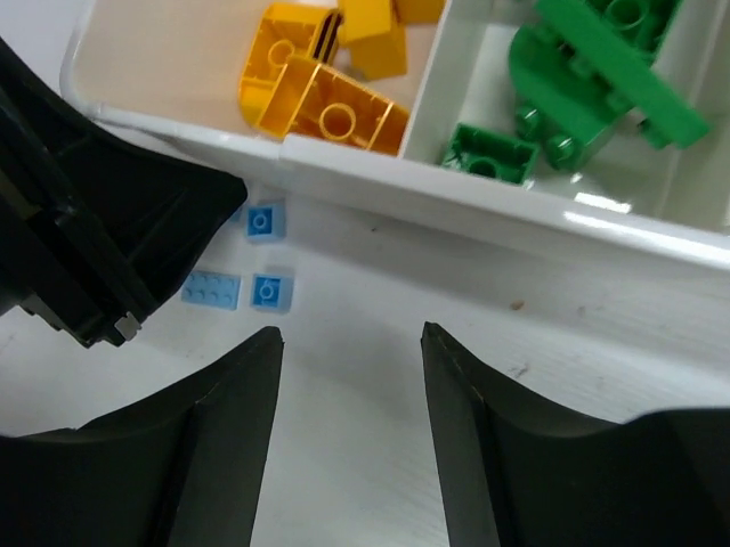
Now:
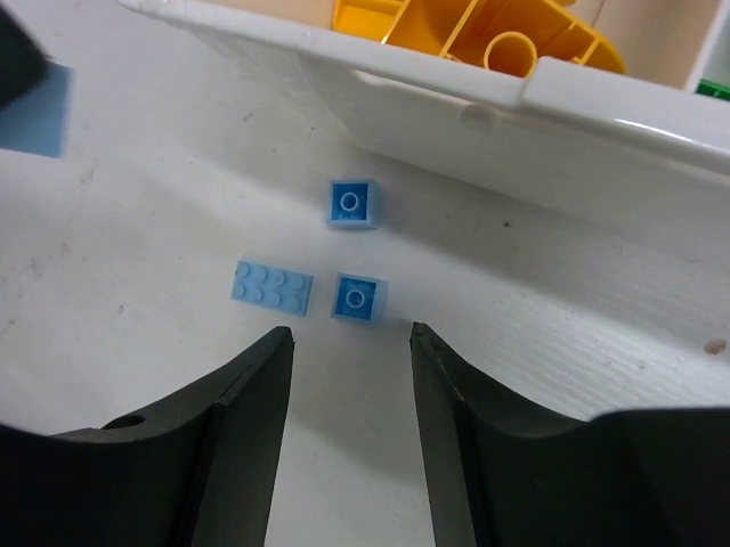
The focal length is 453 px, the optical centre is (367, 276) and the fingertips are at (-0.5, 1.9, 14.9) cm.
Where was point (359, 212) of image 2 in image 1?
[267, 228]
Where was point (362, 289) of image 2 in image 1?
[271, 284]
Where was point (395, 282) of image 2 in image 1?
[296, 278]
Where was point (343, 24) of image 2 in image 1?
[246, 98]
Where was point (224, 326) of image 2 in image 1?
[176, 323]
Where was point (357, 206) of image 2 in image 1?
[265, 224]
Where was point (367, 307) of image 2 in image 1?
[275, 297]
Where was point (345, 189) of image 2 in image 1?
[256, 212]
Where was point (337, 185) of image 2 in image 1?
[250, 210]
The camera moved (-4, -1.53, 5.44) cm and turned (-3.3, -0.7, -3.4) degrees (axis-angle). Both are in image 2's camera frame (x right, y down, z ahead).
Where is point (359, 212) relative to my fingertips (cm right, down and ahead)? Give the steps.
In image 1: (267, 228)
Lens distortion: small
Without the rotation = (267, 228) rotated by (3.3, 0.7, 3.4) degrees = (276, 196)
Disparity in x = 276 − 359 = -83 px
Pixels from centre = 276 − 367 = -91 px
Depth = (focal length × move right − pixels from centre × move ahead) / disparity = (453 × (-4) − (-91) × 5.44) / (-83) = (-1812 − (-495.04)) / (-83) = -1316.96 / (-83) = 15.9 cm
Right of the camera = (x − centre x) × depth / focal length = (359 − 367) × 15.9 / 453 = -0.3 cm
Down from the camera = (y − centre y) × depth / focal length = (212 − 276) × 15.9 / 453 = -2.2 cm
From the fingertips = (right, down, depth) − fingertips = (-0.3, -2.2, 15.9) − (-0.5, 1.9, 14.9) = (0.2, -4.1, 1.0) cm
Between the fingers? no
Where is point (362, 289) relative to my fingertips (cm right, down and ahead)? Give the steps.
In image 1: (271, 284)
Lens distortion: small
Without the rotation = (271, 284) rotated by (3.3, 0.7, 3.4) degrees = (277, 252)
Disparity in x = 277 − 362 = -85 px
Pixels from centre = 277 − 367 = -90 px
Depth = (focal length × move right − pixels from centre × move ahead) / disparity = (453 × (-4) − (-90) × 5.44) / (-85) = (-1812 − (-489.6)) / (-85) = -1322.4 / (-85) = 15.6 cm
Right of the camera = (x − centre x) × depth / focal length = (362 − 367) × 15.6 / 453 = -0.2 cm
Down from the camera = (y − centre y) × depth / focal length = (289 − 276) × 15.6 / 453 = 0.4 cm
From the fingertips = (right, down, depth) − fingertips = (-0.2, 0.4, 15.6) − (-0.5, 1.9, 14.9) = (0.3, -1.5, 0.7) cm
Between the fingers? no
